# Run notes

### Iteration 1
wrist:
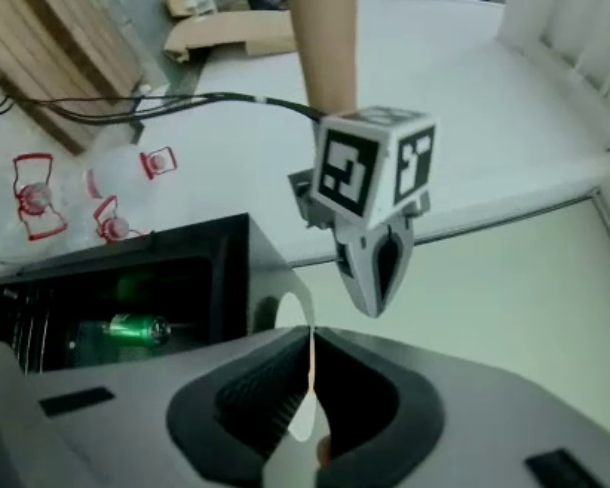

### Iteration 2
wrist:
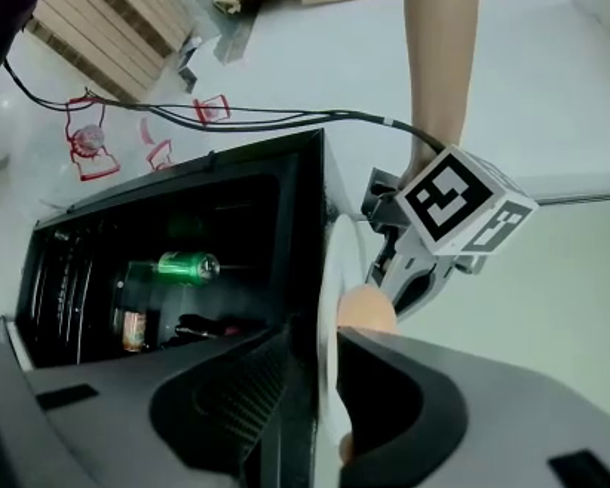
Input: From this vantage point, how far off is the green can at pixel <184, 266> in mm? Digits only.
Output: 403
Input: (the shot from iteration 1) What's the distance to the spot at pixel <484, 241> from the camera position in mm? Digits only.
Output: 763
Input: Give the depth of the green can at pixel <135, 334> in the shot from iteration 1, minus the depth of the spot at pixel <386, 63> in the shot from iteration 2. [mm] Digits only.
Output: -343
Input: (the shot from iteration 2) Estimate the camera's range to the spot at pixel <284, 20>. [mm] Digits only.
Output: 955
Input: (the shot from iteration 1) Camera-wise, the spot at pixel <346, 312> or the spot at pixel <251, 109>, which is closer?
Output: spot at pixel <346, 312>
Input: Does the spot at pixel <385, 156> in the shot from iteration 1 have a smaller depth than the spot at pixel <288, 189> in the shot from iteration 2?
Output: Yes
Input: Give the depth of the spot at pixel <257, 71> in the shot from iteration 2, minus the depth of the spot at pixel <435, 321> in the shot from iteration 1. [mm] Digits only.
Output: 182
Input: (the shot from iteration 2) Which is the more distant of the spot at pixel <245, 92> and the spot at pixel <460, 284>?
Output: spot at pixel <245, 92>
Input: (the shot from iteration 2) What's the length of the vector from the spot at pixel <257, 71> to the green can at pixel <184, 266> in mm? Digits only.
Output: 1039
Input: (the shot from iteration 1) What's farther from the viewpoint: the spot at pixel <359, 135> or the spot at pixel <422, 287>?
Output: spot at pixel <422, 287>
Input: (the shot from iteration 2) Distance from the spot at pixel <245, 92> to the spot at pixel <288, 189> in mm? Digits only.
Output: 1036
